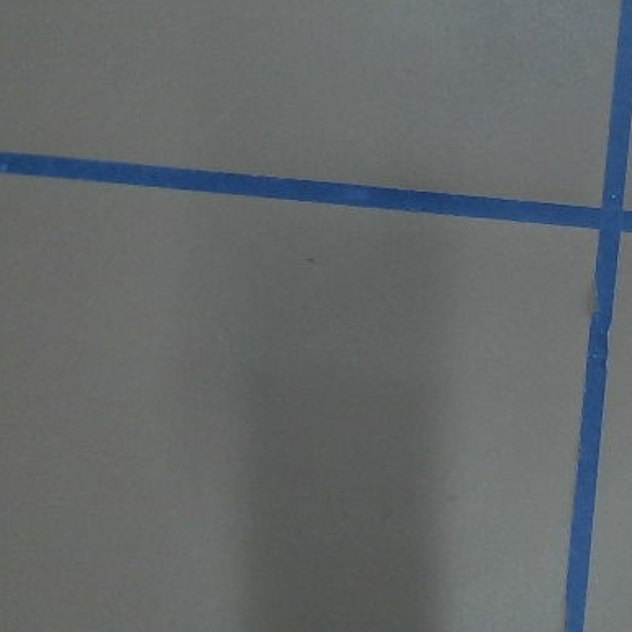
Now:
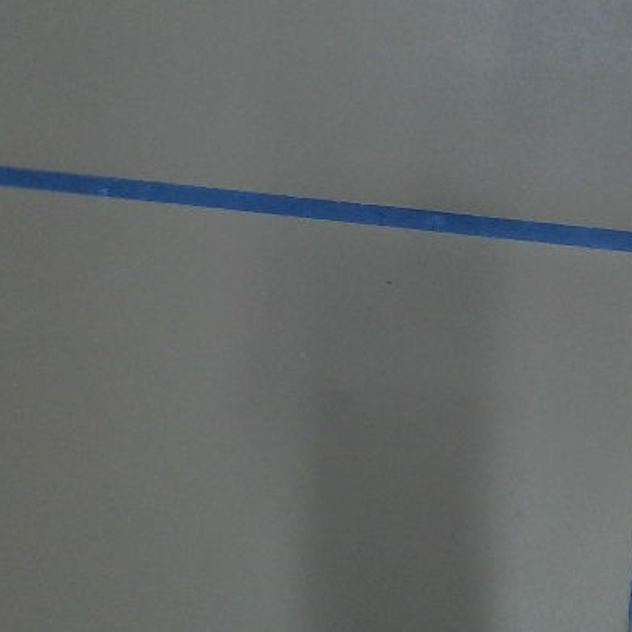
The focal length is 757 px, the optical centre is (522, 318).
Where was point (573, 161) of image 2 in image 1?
[502, 131]
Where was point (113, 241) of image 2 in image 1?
[14, 221]
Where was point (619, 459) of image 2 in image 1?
[554, 439]
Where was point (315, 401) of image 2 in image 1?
[234, 387]
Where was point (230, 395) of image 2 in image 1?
[143, 382]
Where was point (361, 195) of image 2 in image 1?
[279, 169]
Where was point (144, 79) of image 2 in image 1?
[44, 47]
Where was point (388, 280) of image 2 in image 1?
[310, 258]
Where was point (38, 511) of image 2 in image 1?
out of view
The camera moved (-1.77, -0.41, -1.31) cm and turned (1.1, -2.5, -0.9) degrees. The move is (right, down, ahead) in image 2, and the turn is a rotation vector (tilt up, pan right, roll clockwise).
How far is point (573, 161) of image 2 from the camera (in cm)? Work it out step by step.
In image 1: (502, 131)
Lens distortion: small
Corrected for the turn = (502, 131) rotated by (-1.1, 2.5, 0.9) degrees = (538, 146)
Parallax in x = 538 - 573 = -35 px
Pixels from centre = 538 - 522 = 16 px
Depth = (focal length · move right - pixels from centre · move ahead) / parallax = (757 · (-1.77) - 16 · (-1.31)) / (-35) = (-1339.89 - (-20.96)) / (-35) = -1318.93 / (-35) = 37.7 cm
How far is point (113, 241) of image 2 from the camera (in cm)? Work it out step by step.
In image 1: (14, 221)
Lens distortion: small
Corrected for the turn = (14, 221) rotated by (-1.1, 2.5, 0.9) degrees = (63, 231)
Parallax in x = 63 - 113 = -50 px
Pixels from centre = 63 - 522 = -459 px
Depth = (focal length · move right - pixels from centre · move ahead) / parallax = (757 · (-1.77) - (-459) · (-1.31)) / (-50) = (-1339.89 - 601.29) / (-50) = -1941.18 / (-50) = 38.8 cm
